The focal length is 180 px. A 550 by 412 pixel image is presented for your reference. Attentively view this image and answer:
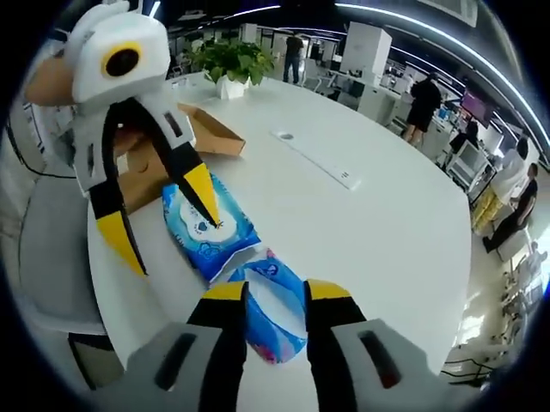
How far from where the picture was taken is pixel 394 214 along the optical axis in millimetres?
358

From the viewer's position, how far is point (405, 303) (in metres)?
0.221

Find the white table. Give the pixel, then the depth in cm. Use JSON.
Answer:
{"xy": [361, 215], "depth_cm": 34.6}

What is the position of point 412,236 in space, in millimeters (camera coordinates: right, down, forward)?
(307, 76, 319)

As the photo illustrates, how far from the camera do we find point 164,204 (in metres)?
0.265

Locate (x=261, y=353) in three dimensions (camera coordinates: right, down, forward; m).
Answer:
(-0.017, 0.185, 0.164)

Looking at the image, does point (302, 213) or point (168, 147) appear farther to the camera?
point (302, 213)

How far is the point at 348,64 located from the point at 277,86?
15.656 feet

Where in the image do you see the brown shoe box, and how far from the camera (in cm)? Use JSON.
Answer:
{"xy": [218, 142], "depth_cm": 33.9}

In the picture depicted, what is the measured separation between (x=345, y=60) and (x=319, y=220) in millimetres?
5763

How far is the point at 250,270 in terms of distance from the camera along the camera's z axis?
0.655 ft

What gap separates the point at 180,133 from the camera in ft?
0.398

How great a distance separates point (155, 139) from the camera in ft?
0.374

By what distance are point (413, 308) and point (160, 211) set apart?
0.511 meters

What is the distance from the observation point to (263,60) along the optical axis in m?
0.594

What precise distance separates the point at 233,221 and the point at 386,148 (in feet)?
2.030

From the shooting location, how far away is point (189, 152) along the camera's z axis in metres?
0.126

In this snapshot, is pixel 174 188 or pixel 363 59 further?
pixel 363 59

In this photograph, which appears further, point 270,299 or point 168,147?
point 270,299
